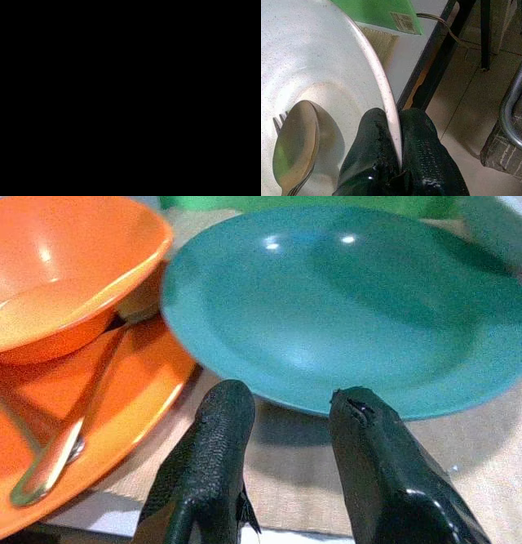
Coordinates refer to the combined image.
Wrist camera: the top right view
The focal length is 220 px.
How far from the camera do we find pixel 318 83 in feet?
0.50

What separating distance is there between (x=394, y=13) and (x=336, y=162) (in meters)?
0.13

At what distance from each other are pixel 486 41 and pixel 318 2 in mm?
742

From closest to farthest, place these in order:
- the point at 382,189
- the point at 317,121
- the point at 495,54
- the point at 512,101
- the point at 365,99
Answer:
the point at 382,189 < the point at 365,99 < the point at 317,121 < the point at 512,101 < the point at 495,54

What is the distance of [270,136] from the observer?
0.547 feet

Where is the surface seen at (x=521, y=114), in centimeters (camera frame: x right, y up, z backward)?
(24.3, -3.1, -42.8)

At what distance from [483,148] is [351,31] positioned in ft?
1.51

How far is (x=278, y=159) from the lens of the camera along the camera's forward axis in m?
0.15

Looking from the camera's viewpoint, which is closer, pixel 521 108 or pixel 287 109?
pixel 287 109

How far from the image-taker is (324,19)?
0.11 meters

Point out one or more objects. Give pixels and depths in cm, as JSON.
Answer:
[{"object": "spoon", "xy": [295, 146], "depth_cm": 14.4}]

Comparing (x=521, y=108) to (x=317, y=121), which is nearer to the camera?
(x=317, y=121)

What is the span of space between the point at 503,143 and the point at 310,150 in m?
0.40

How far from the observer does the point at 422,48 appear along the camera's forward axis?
0.20 m

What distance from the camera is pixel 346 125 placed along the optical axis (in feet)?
0.47

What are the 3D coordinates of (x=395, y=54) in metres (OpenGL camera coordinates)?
(0.003, 0.041, -0.208)

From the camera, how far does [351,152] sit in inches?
2.78

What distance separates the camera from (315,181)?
0.490 feet
